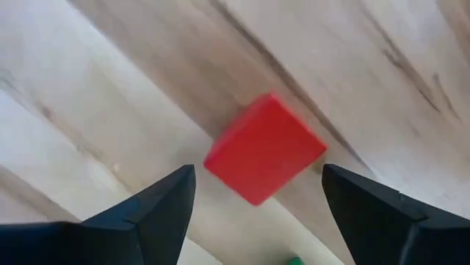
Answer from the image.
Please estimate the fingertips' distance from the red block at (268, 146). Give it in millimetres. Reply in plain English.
The distance separating the red block at (268, 146) from the fingertips is 23 mm.
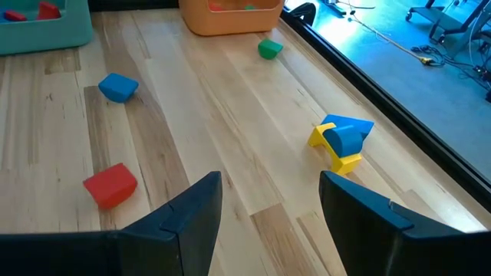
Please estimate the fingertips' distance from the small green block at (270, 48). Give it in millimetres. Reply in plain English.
The distance separating the small green block at (270, 48) from the fingertips is 367 mm.
